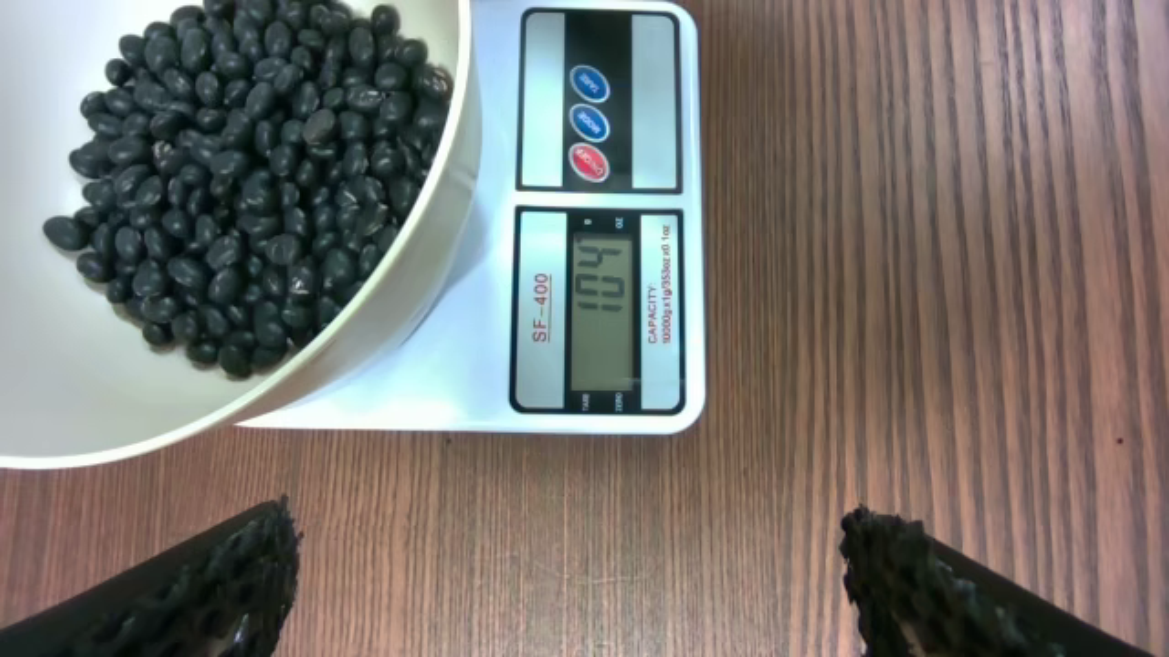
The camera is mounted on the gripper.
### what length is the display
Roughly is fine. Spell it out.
five centimetres

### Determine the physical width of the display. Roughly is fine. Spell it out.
two centimetres

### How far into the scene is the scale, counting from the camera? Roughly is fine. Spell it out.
nineteen centimetres

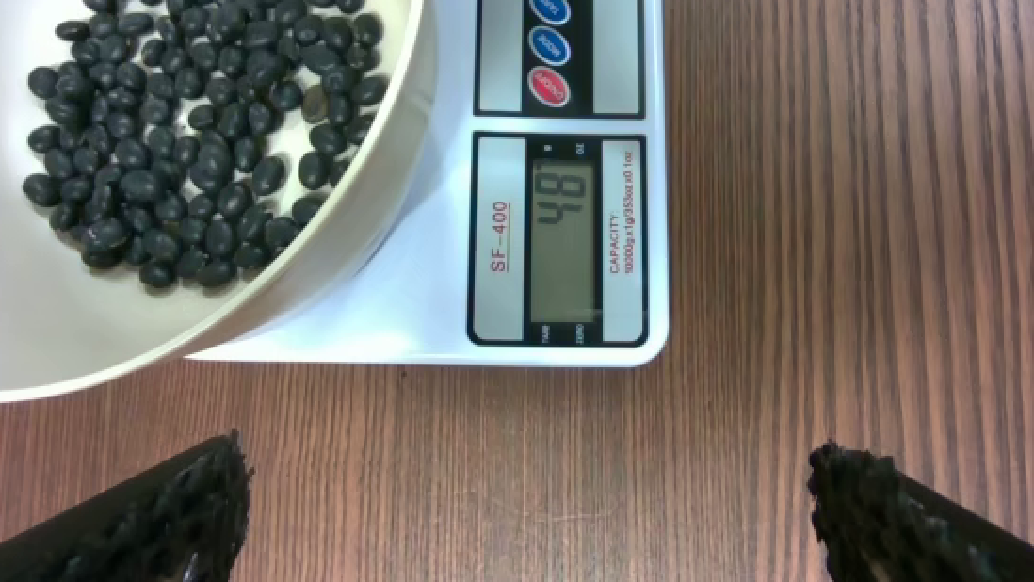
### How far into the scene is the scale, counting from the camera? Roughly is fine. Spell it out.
nineteen centimetres

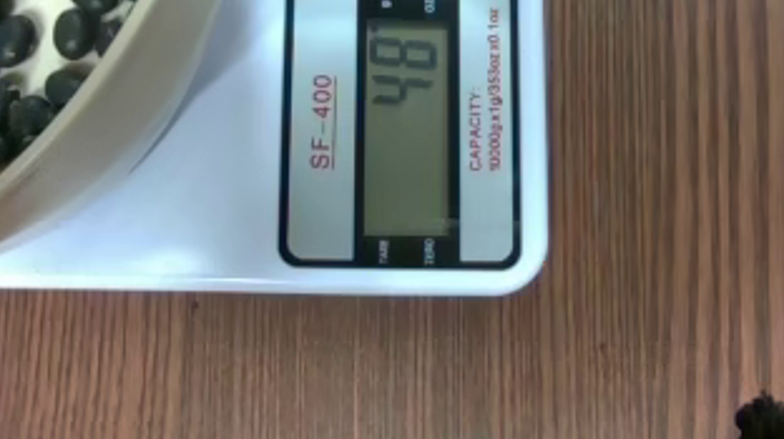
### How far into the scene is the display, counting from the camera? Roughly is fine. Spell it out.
twenty centimetres

